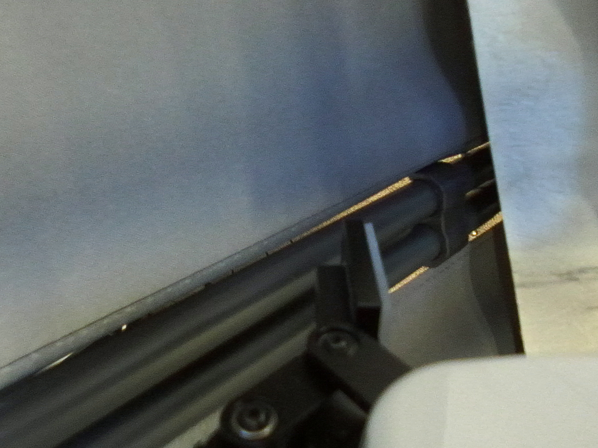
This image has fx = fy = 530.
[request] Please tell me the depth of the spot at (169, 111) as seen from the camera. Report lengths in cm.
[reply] 16.7 cm
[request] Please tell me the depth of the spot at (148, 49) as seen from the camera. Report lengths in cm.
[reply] 16.6 cm
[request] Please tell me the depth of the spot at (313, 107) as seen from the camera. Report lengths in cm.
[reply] 20.7 cm
